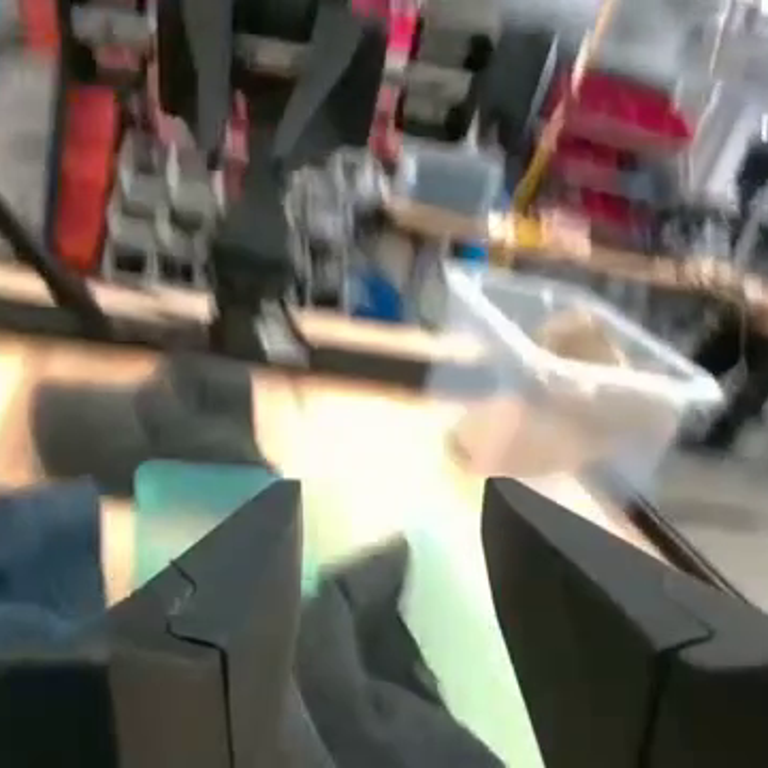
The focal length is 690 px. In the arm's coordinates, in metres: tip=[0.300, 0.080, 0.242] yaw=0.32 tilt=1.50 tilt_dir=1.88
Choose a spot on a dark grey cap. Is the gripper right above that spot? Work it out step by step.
Dark grey cap: pixel (361, 638)
Going straight down, the gripper lands: below the picture
Gap right in the picture ~ 0.052 m
Gap up in the picture ~ 0.195 m
Picture right, in the arm's axes = (cos(yaw), sin(yaw)) = (cos(0.32), sin(0.32)) = (0.949, 0.315)
Picture up, in the arm's axes = (-sin(yaw), cos(yaw)) = (-0.315, 0.949)
Move = gap right * picture right + gap up * picture up = 0.052 * (0.949, 0.315) + 0.195 * (-0.315, 0.949) = (-0.012, 0.201) m
Goal = tip + move = (0.300, 0.080) + (-0.012, 0.201) = (0.288, 0.281) m
Length of the move = sqrt((-0.012)**2 + 0.201**2) = 0.201 m
Lined up (within 0.02 m)? 0.201 >= 0.02, so no
